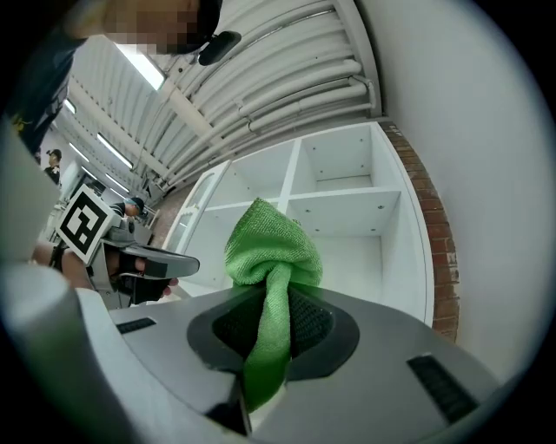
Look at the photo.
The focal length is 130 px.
farther from lens, pixel (370,152) or pixel (393,235): pixel (370,152)
pixel (254,253) / pixel (370,152) distance: 582 mm
pixel (393,235) to pixel (365,244) straight line: 152 mm
depth reading for pixel (181,269): 156 mm
